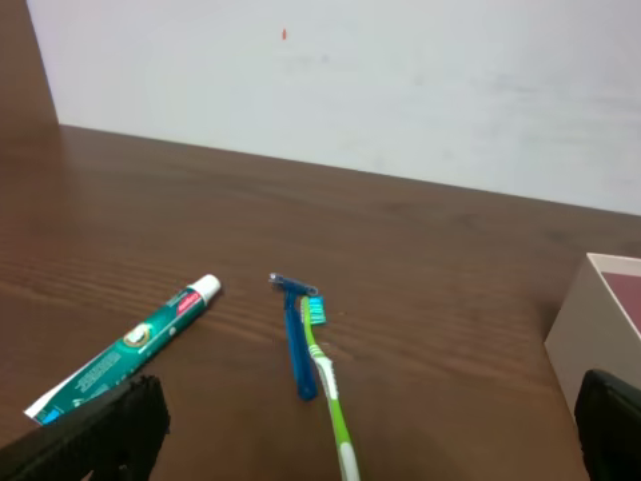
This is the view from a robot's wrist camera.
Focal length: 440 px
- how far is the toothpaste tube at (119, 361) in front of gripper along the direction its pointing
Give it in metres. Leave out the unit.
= 0.147
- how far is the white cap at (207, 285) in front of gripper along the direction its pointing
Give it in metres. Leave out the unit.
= 0.224
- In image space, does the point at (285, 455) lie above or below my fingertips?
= below
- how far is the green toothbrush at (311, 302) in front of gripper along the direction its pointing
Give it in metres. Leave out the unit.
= 0.229
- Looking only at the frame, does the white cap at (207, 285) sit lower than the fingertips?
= no
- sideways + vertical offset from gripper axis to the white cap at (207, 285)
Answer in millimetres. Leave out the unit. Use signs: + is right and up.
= (-122, -112)
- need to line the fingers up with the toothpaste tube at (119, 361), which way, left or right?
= left
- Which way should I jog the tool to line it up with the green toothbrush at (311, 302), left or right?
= left
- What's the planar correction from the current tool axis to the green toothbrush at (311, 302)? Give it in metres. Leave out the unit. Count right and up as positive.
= (-0.040, -0.131)
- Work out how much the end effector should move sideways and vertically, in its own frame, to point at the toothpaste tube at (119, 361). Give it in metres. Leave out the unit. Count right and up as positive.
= (-0.158, -0.122)
